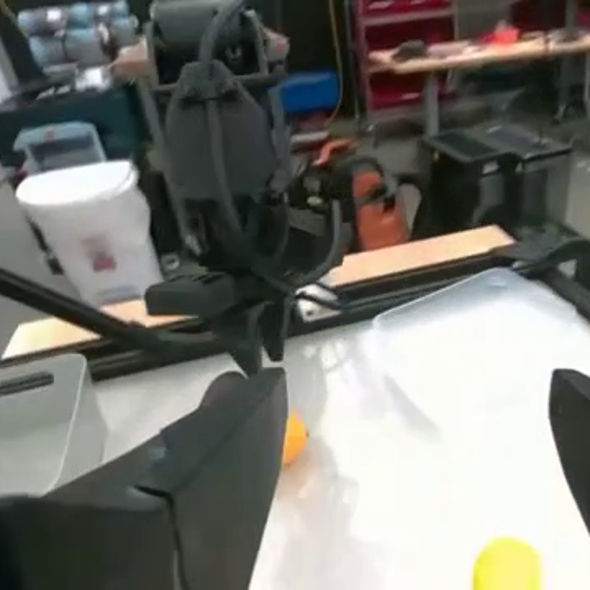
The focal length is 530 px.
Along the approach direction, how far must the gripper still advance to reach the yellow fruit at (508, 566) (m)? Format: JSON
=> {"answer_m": 0.169}
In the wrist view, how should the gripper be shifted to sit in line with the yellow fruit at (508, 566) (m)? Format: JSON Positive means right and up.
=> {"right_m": 0.080, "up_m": -0.233}
